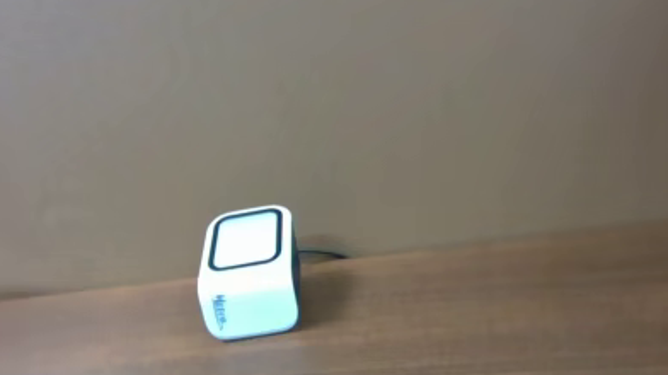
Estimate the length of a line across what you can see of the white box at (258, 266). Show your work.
True span ≈ 13.9 cm
Edge pixels: (212, 335), (292, 217)
Apparent span = √((292 - 212)² + (335 - 217)²) = 143 px
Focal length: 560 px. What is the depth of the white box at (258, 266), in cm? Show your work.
Distance from the camera = focal length · true span / apparent span = 560 · 13.9 / 143 = 54.4 cm
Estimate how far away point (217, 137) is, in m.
0.603
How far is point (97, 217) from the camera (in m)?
0.663
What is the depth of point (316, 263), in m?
0.649
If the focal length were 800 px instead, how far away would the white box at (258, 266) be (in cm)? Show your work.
Distance from the camera = focal length · true span / apparent span = 800 · 13.9 / 143 = 77.8 cm
